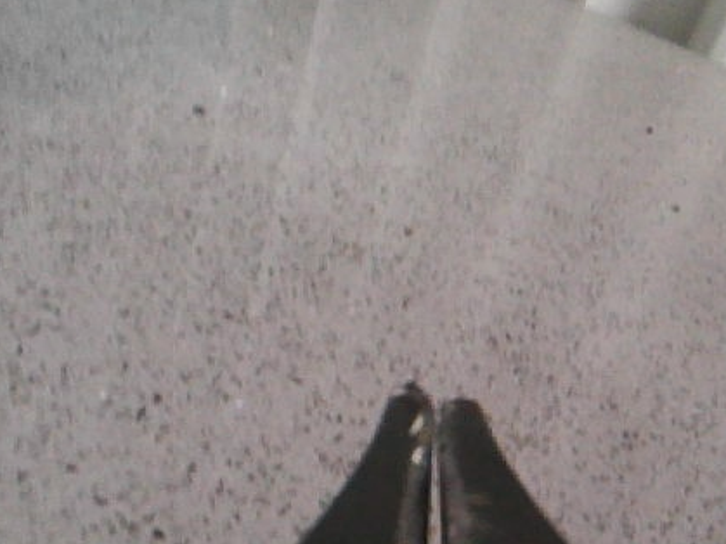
Taking 46 cm as the threshold, is the spot at 94,411 beyond it from the camera? Return JSON.
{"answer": false}
Measure how far the spot at 596,309 and the spot at 217,354 are from each other. Report lengths in cm. Return JSON.
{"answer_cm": 12.8}
Which one is more distant from the lens: the spot at 97,32 or the spot at 596,309? Return JSON.
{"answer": "spot at 97,32"}
Please give distance of the spot at 539,326 from the spot at 390,177. Report lengths in cm. Return JSON.
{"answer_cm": 8.9}
Please tell me the depth of the spot at 390,177 as seen from the camera. Report lengths in cm. Return JSON.
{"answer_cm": 31.7}
please estimate depth for the spot at 667,479
Report lengths in cm. Return JSON.
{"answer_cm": 21.7}
How far does the camera sit from the spot at 539,326, in cm? Return JSON.
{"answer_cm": 26.0}
